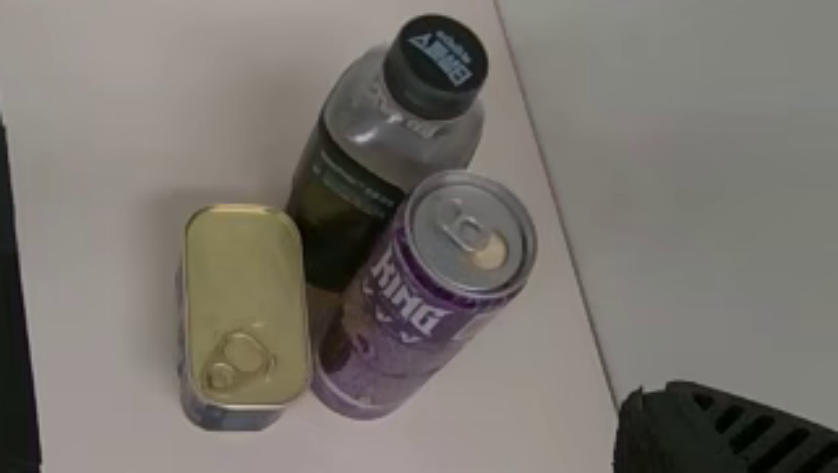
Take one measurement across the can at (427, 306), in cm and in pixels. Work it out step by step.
Actual span ≈ 5.2 cm
Endpoints: (371, 259), (469, 341)
Span in pixels = √((469 - 371)² + (341 - 259)²) = 128 px
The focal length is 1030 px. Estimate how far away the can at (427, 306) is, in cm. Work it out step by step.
Depth = focal length × actual span / span in pixels = 1030 × 5.2 / 128 = 41.8 cm
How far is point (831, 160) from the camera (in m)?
0.412
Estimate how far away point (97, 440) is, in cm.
47.7
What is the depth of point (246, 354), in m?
0.464
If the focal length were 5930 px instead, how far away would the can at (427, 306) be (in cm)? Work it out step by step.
Depth = focal length × actual span / span in pixels = 5930 × 5.2 / 128 = 240.9 cm
